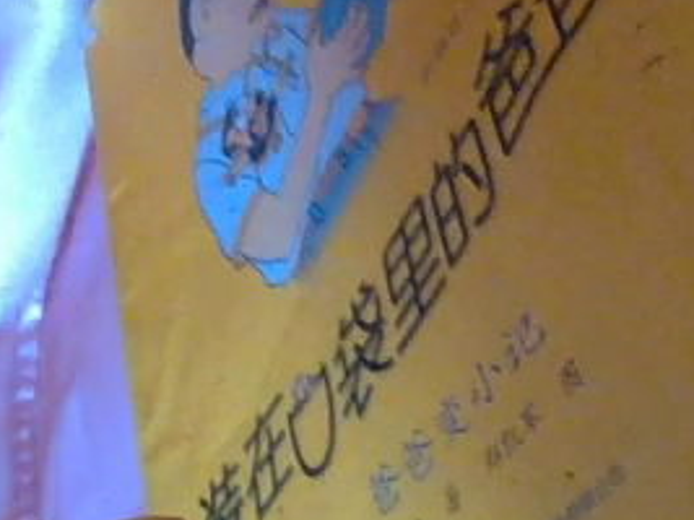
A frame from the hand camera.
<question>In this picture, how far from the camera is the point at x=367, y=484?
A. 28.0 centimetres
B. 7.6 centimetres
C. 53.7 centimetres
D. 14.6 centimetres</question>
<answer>D. 14.6 centimetres</answer>
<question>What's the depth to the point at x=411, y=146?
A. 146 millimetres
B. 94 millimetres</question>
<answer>A. 146 millimetres</answer>
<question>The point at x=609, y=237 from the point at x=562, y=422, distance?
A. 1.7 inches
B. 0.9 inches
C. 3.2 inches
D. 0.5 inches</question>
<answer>B. 0.9 inches</answer>
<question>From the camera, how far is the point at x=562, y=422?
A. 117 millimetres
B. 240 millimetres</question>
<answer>A. 117 millimetres</answer>
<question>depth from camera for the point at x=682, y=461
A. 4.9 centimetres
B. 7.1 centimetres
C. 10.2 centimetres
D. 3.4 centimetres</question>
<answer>C. 10.2 centimetres</answer>
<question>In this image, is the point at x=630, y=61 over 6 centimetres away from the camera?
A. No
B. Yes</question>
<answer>B. Yes</answer>
